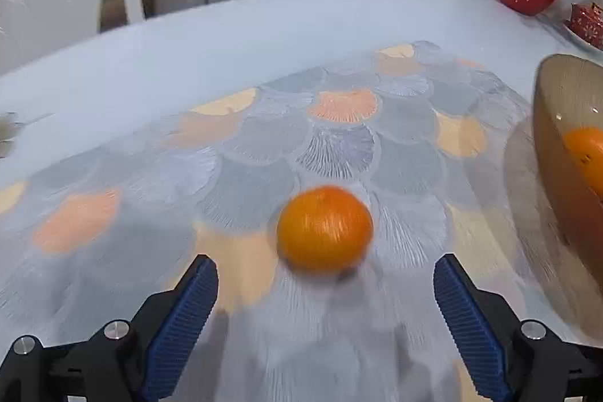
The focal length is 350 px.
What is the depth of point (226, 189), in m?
0.189
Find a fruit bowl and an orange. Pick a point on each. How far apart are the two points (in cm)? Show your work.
Fruit bowl: pixel (576, 93), depth ≈ 25.8 cm
Orange: pixel (323, 227), depth ≈ 15.3 cm
Difference across the image ≈ 25.0 cm
Depth difference = 25.8 - 15.3 = 10.5 cm
Straight-line distance = √(difference across the image² + depth difference²) = √(25.0² + 10.5²) = 27.1 cm
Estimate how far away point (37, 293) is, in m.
0.122
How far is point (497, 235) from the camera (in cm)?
20.0
